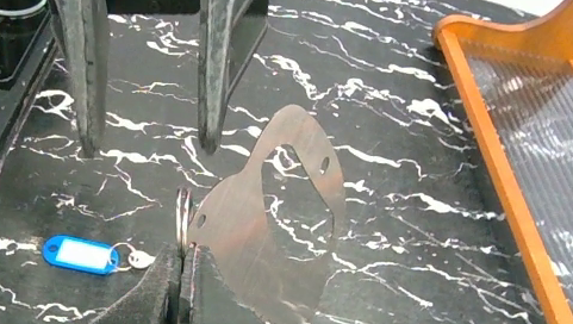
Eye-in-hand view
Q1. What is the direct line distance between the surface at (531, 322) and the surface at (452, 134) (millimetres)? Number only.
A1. 193

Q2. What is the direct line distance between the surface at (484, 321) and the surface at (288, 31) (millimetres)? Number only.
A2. 334

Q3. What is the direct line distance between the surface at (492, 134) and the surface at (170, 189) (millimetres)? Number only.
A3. 309

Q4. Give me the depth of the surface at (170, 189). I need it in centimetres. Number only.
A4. 37.9

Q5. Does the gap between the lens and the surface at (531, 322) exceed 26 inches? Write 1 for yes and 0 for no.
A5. 0

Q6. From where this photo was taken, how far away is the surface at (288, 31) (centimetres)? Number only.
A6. 55.9

